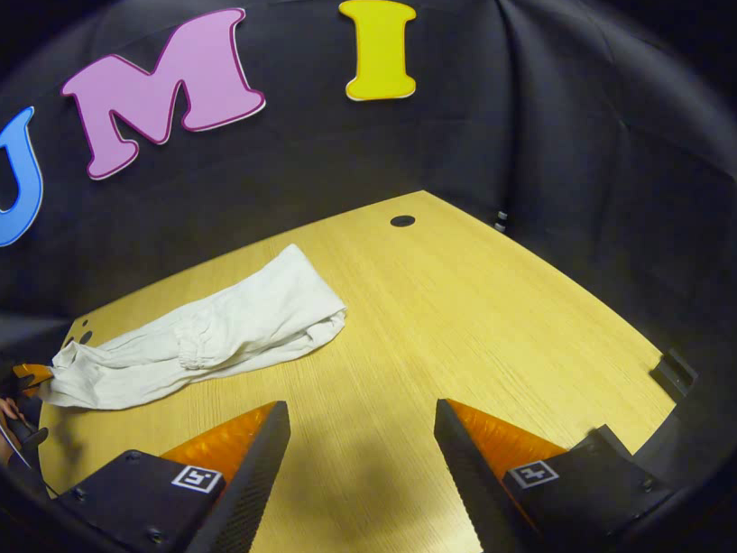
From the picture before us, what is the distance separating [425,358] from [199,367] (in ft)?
1.009

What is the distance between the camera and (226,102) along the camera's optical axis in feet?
1.224

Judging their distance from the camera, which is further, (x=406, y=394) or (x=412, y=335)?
(x=412, y=335)

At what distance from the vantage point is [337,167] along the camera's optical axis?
590 millimetres

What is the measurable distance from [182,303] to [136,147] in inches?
14.52

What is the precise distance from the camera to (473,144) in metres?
0.650

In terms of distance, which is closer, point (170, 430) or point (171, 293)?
point (170, 430)

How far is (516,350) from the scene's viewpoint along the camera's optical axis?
32.8cm

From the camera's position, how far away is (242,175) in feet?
1.649

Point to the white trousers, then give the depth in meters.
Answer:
(203, 340), 0.354 meters

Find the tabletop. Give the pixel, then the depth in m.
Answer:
[483, 330], 0.365 m

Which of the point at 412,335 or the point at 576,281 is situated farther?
the point at 576,281

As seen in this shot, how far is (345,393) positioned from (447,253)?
0.331 metres

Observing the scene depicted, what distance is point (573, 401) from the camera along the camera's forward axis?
0.247 meters

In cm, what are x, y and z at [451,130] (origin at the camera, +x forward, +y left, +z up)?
(62.1, -21.0, 41.5)

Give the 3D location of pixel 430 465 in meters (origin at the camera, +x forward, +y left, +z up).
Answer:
(0.230, -0.066, -0.217)

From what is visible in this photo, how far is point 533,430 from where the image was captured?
9.23 inches

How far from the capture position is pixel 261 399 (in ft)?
1.061

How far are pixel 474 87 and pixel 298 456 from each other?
2.854 ft
